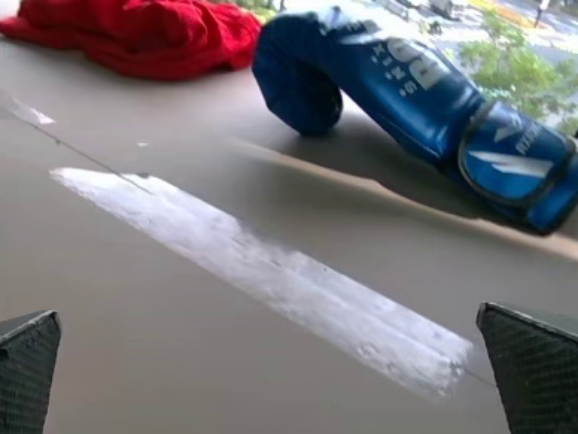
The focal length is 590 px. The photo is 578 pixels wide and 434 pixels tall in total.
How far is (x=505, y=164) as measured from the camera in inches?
15.85

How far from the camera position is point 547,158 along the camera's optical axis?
402 millimetres

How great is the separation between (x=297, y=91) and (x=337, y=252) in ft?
0.545

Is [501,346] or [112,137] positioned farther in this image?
[112,137]

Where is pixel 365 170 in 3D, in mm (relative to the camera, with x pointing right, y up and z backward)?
(55, 33, -450)

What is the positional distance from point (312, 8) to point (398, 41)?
70 mm

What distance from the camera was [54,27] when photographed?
0.611m

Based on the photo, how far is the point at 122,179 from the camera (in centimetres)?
39.5

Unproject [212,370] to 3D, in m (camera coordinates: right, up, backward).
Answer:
(-0.035, -0.070, -0.262)

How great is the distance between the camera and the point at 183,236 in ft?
1.144

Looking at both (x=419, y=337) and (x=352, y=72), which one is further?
(x=352, y=72)

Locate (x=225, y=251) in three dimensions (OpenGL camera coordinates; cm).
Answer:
(-3.7, -2.0, -34.1)

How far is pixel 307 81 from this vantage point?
0.467m

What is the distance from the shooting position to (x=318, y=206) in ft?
1.309

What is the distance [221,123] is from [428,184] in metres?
0.173

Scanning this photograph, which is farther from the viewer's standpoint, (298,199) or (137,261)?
(298,199)

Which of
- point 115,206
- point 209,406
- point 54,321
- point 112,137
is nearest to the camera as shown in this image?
point 54,321

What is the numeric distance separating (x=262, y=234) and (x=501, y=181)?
161 millimetres

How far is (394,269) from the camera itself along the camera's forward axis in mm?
348

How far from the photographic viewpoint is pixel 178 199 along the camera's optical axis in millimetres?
383

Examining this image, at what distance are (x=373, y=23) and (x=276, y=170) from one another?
0.122 metres

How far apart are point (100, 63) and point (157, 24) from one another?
87mm

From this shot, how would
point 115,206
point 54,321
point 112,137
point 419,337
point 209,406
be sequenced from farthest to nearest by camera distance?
1. point 112,137
2. point 115,206
3. point 419,337
4. point 209,406
5. point 54,321
